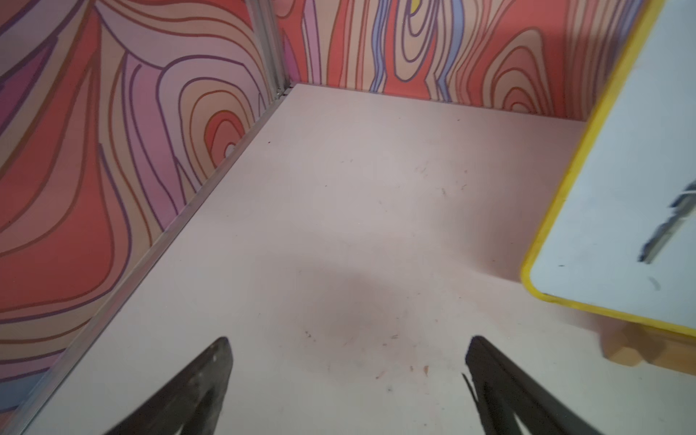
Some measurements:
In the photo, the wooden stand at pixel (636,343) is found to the right of the gripper.
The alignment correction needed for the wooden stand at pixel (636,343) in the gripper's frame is 21 centimeters right and 7 centimeters down.
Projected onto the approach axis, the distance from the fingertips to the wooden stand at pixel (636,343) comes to 6 centimeters.
